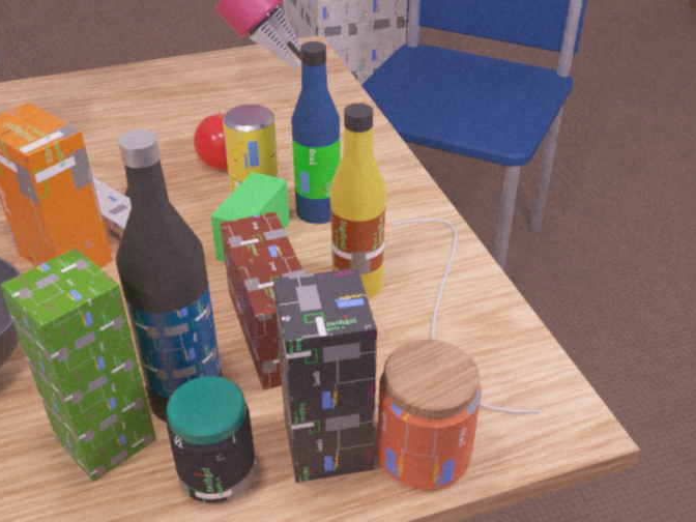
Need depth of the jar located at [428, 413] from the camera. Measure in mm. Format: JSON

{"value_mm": 671}

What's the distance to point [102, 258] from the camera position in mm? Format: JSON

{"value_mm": 977}

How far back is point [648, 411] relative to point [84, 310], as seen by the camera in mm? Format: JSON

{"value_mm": 1066}

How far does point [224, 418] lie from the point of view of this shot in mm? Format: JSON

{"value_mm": 677}

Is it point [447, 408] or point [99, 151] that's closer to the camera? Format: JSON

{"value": "point [447, 408]"}

